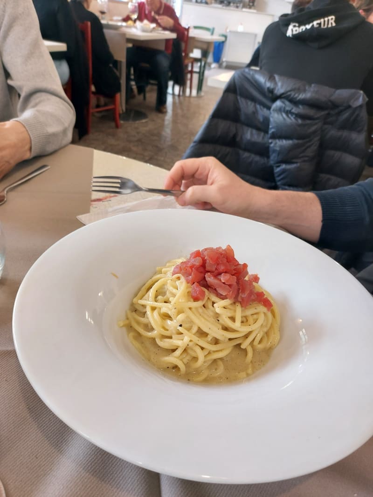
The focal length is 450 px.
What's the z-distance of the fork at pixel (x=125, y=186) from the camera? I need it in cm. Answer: 64.5 cm
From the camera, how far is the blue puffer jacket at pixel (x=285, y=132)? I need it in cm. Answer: 98.7 cm
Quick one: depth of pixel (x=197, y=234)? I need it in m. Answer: 0.579 m
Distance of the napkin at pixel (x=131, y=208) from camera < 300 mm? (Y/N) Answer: N
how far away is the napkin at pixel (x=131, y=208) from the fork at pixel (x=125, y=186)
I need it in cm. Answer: 3.5 cm
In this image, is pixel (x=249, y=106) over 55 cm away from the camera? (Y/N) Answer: Y
